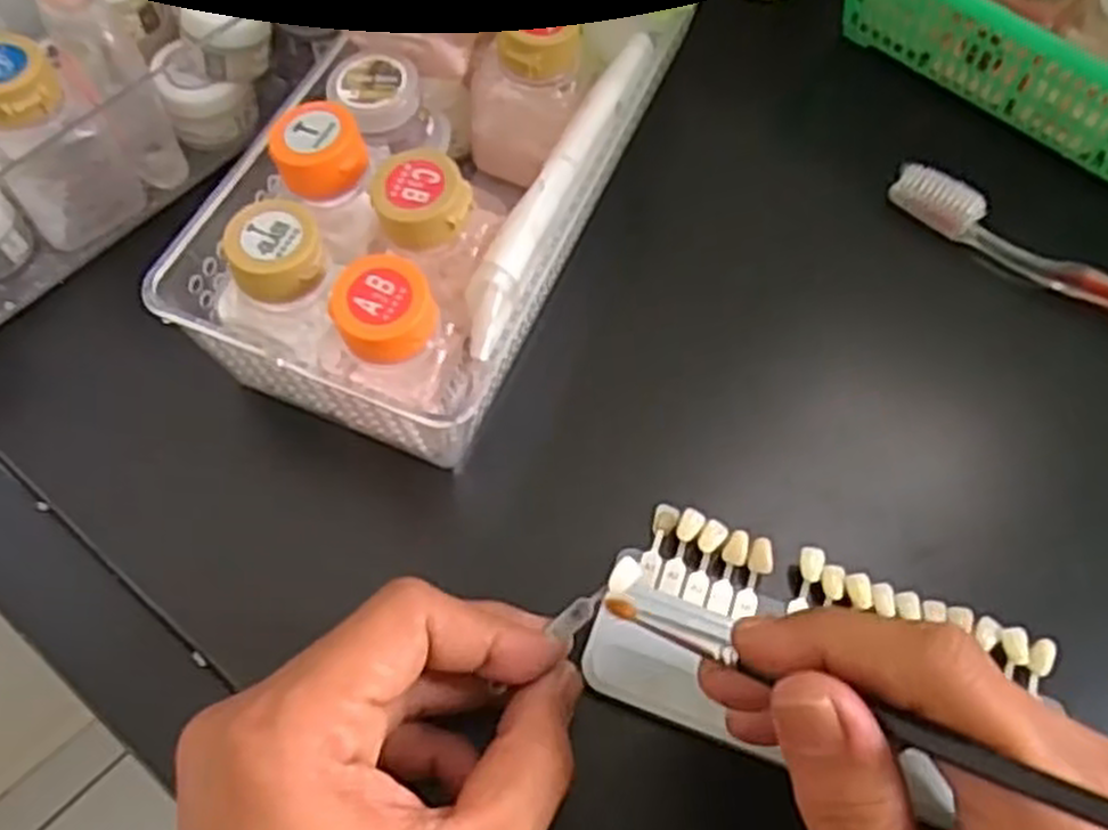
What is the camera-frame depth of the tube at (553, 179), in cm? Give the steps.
Opposite edges: (640, 32), (469, 352)
Actual size across the line of sight ≈ 12.6 cm
Apparent size = √((640 - 469)² + (352 - 32)²) = 363 px
Focal length ≈ 910 px
Depth = focal length · actual size / apparent size = 910 · 12.6 / 363 = 31.6 cm
